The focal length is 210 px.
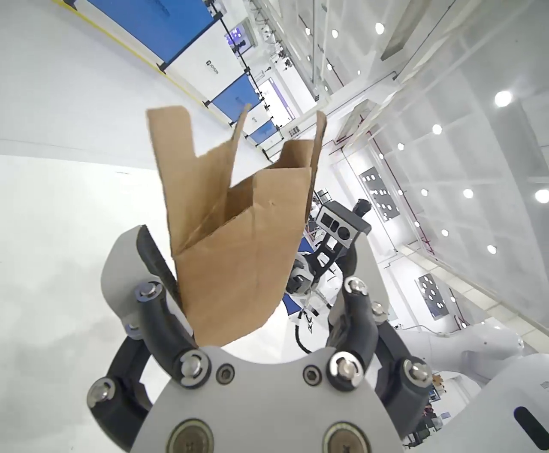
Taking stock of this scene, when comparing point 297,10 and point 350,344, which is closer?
point 350,344

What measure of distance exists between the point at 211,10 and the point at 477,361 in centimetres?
399.4

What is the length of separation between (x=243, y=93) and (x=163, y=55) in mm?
1949

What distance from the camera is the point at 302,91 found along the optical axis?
20.660 feet

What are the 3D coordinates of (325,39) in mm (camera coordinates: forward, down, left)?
(5085, -5042, -1520)

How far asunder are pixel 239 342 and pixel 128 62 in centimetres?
306.2

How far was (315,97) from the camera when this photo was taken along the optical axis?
6.282 m

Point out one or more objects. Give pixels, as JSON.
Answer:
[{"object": "carton", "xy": [257, 214]}]

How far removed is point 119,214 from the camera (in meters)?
0.344

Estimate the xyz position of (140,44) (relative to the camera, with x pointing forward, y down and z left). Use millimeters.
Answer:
(2381, -2350, 1592)

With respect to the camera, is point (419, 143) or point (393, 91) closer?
point (393, 91)

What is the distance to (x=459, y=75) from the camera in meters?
3.338

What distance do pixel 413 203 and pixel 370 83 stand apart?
391.7 cm

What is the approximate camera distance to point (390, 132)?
5.880m

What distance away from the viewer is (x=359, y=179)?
703.0 cm

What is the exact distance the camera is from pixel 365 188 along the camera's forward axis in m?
7.010

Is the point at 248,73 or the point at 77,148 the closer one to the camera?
the point at 77,148

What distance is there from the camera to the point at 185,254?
3.60 inches
